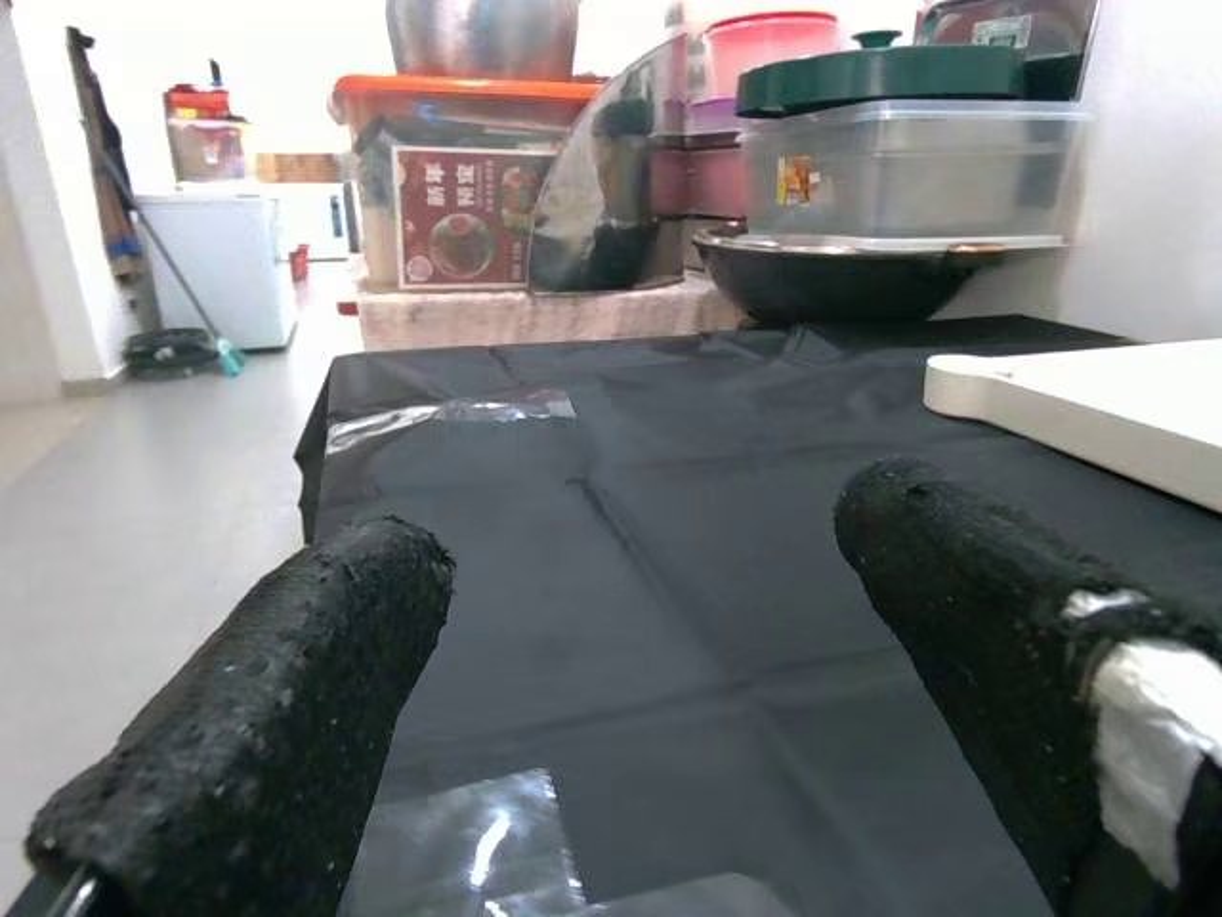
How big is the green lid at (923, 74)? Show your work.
True size ~ 29.3 cm
Edges: (739, 89), (1023, 66)
Size in pixels = sqrt((1023 - 739)**2 + (89 - 66)**2) = 285 px
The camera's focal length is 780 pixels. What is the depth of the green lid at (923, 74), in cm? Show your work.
Distance from the camera = focal length * true size / size in pixels = 780 * 29.3 / 285 = 80.2 cm
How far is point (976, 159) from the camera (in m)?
0.81
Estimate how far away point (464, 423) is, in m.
0.52
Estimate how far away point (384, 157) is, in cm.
99.9
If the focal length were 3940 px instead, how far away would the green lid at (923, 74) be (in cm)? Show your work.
Distance from the camera = focal length * true size / size in pixels = 3940 * 29.3 / 285 = 405.1 cm
